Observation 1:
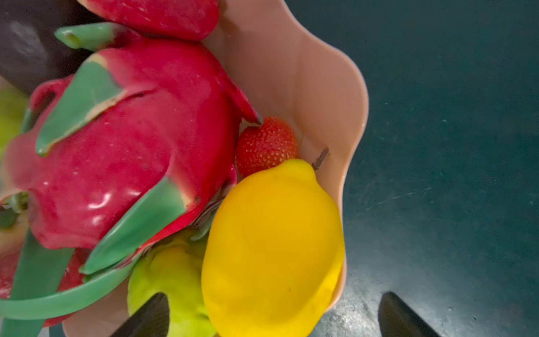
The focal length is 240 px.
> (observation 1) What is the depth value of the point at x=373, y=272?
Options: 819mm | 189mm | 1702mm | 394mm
189mm
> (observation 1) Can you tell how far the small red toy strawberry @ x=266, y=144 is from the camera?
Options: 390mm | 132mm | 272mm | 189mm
132mm
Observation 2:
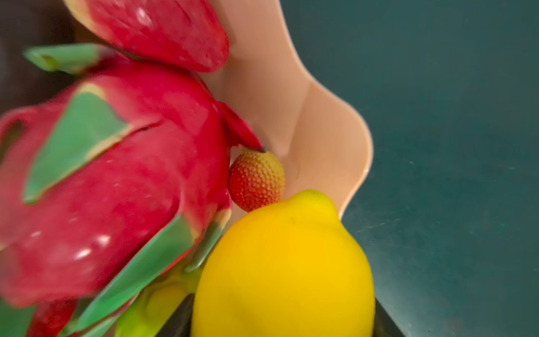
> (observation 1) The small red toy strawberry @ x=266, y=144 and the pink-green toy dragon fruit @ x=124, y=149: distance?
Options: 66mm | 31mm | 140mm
66mm
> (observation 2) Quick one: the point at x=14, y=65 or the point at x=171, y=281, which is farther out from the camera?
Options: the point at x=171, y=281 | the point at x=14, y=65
the point at x=171, y=281
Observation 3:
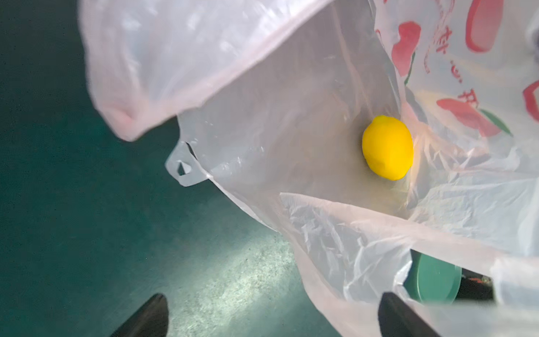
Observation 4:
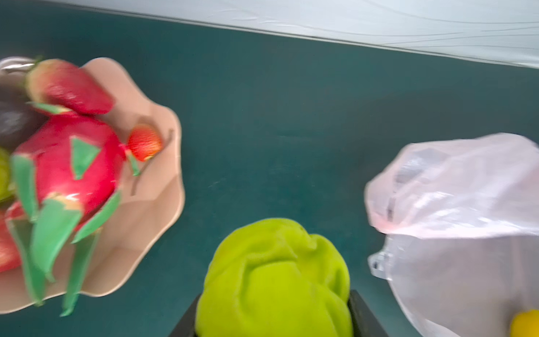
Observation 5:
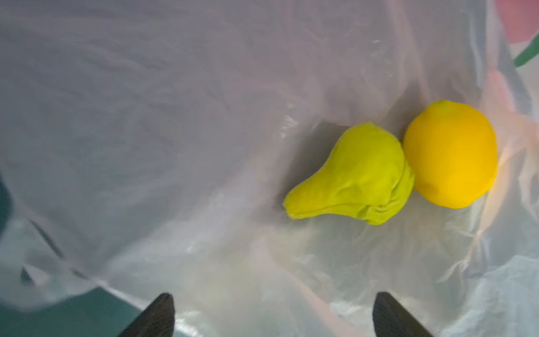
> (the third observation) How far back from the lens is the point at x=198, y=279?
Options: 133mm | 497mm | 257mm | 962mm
257mm
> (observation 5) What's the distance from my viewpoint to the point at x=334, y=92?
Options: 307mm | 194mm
194mm
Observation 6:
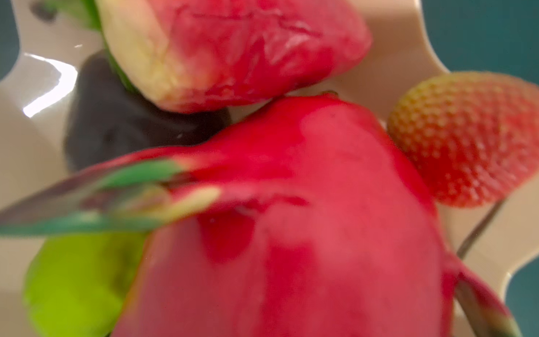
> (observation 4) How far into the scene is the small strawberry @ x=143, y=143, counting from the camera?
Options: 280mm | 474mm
280mm
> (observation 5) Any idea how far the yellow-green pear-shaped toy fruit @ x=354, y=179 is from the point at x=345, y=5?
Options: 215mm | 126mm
126mm
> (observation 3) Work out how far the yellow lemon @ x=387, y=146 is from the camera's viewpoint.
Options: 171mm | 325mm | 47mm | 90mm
325mm
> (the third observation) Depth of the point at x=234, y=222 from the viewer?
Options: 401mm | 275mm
275mm
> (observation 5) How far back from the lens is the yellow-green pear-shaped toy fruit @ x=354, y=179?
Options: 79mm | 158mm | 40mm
158mm
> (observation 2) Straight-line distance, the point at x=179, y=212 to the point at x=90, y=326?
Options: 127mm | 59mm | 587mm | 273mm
59mm
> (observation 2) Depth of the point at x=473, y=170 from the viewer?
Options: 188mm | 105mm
188mm
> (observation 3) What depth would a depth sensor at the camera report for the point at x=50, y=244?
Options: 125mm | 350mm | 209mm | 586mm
209mm
